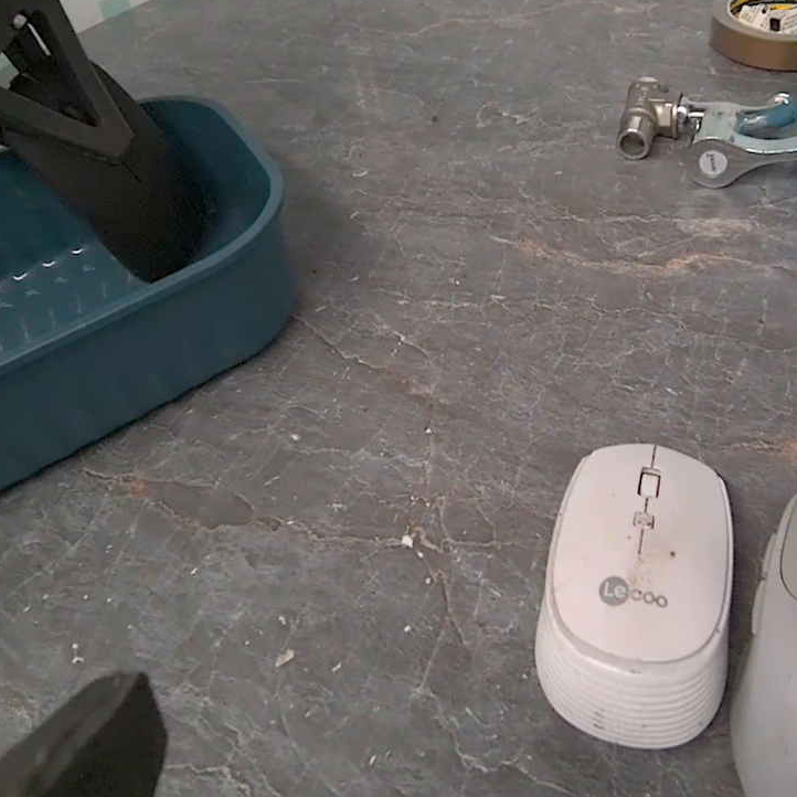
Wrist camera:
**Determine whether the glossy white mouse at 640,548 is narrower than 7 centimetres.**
Yep

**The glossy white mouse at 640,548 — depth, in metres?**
From the viewpoint of this photo, the glossy white mouse at 640,548 is 0.236 metres away.

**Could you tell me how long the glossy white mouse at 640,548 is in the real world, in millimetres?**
Measured along its longest side, the glossy white mouse at 640,548 is about 96 millimetres.

